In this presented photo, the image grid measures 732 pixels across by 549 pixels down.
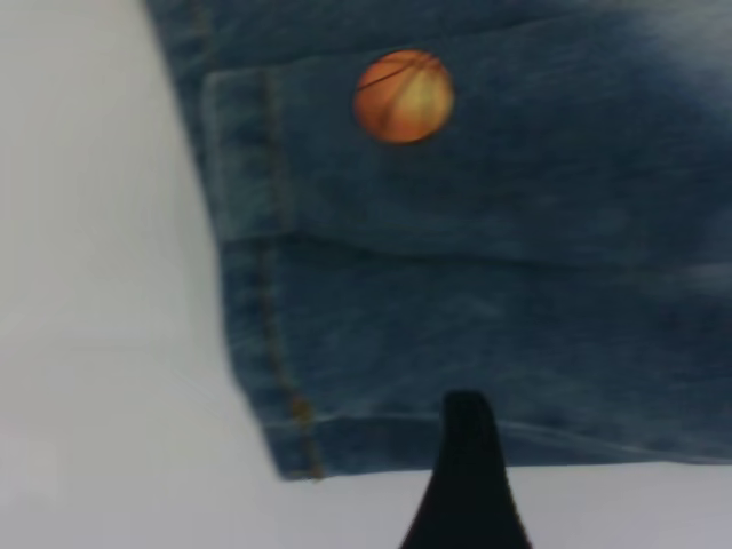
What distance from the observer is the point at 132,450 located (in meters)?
0.23

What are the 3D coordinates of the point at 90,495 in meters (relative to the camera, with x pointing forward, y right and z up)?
(0.232, -0.092, -0.070)

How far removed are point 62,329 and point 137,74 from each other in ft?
0.29

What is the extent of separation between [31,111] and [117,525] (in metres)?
0.14

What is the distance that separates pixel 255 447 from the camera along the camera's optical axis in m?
0.23

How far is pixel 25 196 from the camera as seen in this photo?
241 mm

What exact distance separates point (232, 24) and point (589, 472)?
0.579 feet

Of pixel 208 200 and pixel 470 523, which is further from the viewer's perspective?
pixel 208 200

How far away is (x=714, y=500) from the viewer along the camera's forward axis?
204 millimetres

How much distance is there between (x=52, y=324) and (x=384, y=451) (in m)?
0.12

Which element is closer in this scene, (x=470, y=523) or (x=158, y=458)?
(x=470, y=523)

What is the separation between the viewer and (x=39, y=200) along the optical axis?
9.40 inches

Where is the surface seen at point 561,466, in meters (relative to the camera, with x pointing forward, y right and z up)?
(0.209, 0.056, -0.055)

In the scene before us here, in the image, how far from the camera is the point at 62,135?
24.0 cm

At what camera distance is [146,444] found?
0.23m

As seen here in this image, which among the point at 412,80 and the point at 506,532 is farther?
the point at 412,80

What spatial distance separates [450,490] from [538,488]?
13.0cm

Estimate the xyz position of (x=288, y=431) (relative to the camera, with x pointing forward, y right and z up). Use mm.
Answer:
(223, -27, -48)

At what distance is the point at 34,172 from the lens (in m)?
0.24

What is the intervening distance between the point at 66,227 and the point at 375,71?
4.54 inches

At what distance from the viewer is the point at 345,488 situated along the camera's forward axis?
221 millimetres
